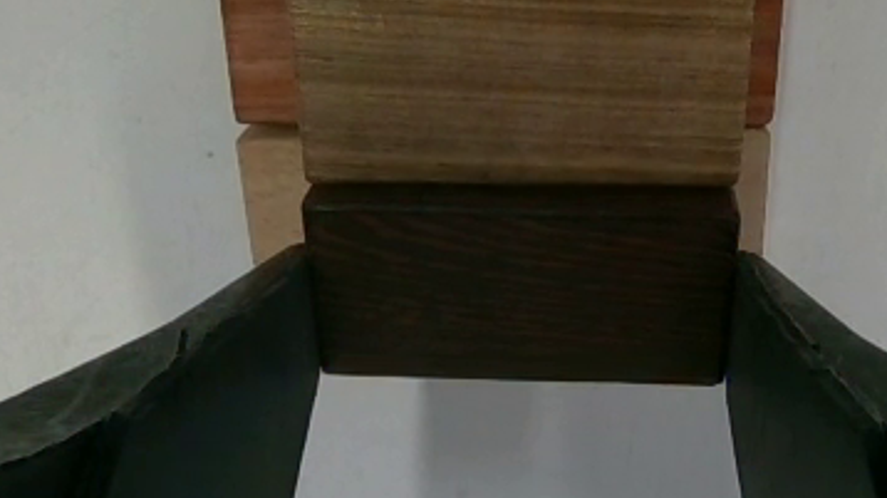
the dark brown wood block at 501,283 max extent:
0.058 metres
the dark brown wood block at 501,283 distance from the light tan wood block at 447,65:
0.032 metres
